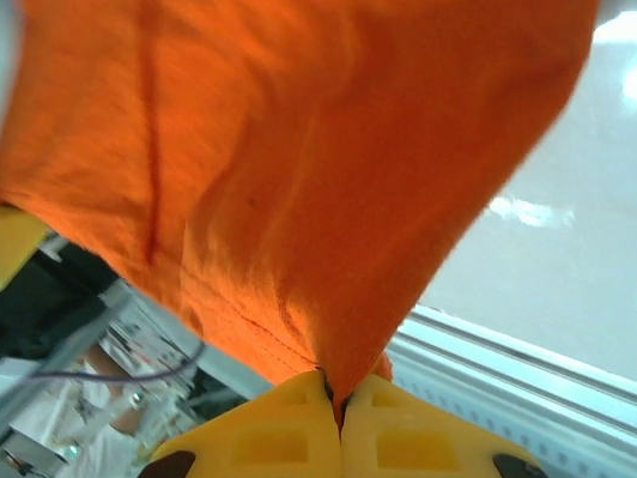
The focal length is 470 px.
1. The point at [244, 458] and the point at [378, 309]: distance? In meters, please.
Just about 0.039 meters.
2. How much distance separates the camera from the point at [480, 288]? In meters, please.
Estimated at 0.198 meters.
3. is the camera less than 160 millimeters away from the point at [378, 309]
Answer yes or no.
yes
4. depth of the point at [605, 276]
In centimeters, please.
About 15.1 centimeters.
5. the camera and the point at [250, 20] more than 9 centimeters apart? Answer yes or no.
yes
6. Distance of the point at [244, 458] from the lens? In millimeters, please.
About 69 millimeters.
